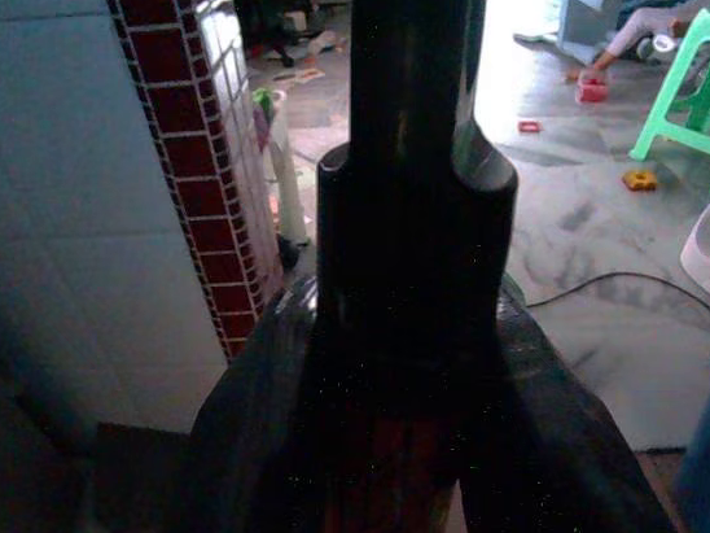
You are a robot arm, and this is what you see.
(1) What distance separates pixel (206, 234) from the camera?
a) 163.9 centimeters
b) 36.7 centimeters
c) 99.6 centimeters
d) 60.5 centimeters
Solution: d)
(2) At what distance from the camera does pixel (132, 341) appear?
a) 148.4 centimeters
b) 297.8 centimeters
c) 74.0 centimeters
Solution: c)
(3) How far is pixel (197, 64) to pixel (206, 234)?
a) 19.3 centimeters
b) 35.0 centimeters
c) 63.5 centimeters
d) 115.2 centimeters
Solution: a)
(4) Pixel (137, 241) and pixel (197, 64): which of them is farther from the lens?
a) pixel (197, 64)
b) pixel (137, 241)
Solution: b)
